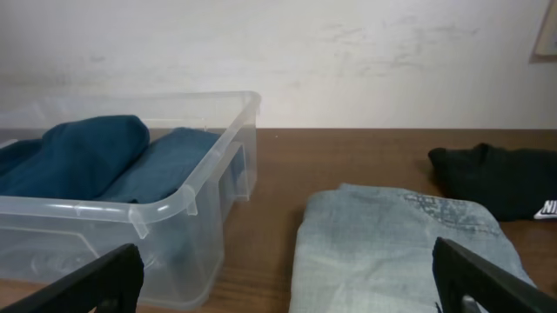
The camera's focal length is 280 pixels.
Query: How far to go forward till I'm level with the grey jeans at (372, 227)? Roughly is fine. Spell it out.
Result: Fifteen centimetres.
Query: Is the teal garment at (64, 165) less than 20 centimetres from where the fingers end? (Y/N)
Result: N.
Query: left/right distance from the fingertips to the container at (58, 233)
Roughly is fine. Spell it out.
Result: Left eighteen centimetres.
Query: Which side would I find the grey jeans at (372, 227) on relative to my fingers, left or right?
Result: Right.
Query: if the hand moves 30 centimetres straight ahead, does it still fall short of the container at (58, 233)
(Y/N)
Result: N.
